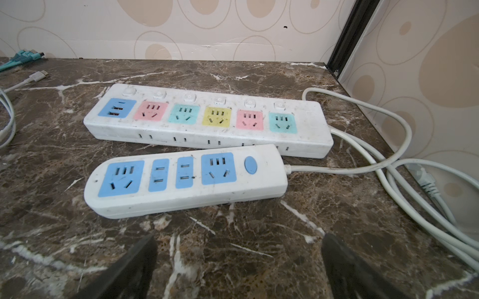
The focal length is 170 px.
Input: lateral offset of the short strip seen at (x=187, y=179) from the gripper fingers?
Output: left by 4.9 centimeters
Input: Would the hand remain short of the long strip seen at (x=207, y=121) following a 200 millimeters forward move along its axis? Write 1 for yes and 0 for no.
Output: 0
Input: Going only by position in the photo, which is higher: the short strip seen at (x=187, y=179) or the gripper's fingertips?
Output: the short strip seen at (x=187, y=179)
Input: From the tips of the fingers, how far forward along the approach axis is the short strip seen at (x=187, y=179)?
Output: 7.3 centimeters
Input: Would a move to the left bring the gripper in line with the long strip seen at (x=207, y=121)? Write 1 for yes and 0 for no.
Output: 1
